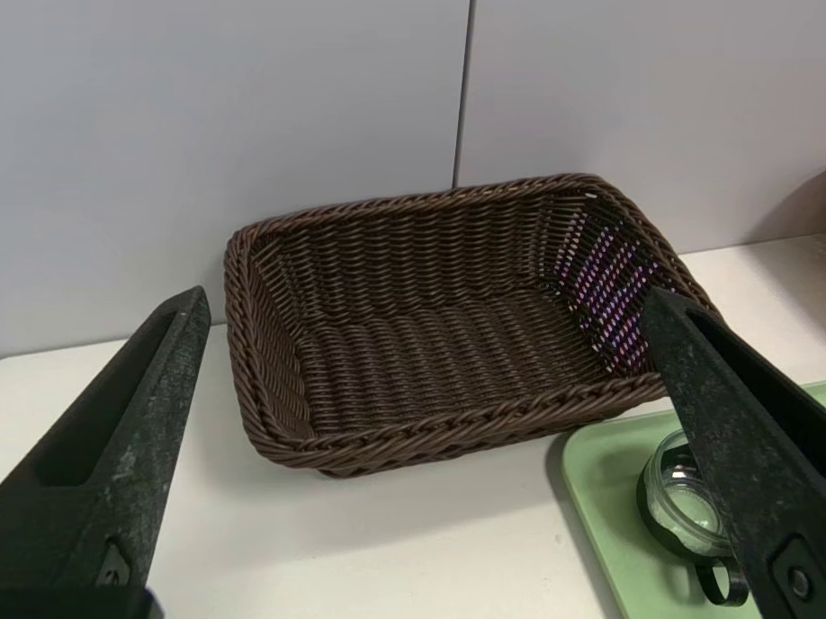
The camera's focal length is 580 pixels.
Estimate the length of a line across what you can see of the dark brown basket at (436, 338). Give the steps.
Physical size ~ 30.0 cm
Edge pixels: (231, 360), (692, 278)
Size in pixels = sqrt((692 - 231)**2 + (360 - 278)**2) = 468 px
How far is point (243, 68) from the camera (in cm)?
34.5
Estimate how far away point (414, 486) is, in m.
0.39
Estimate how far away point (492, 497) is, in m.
0.39
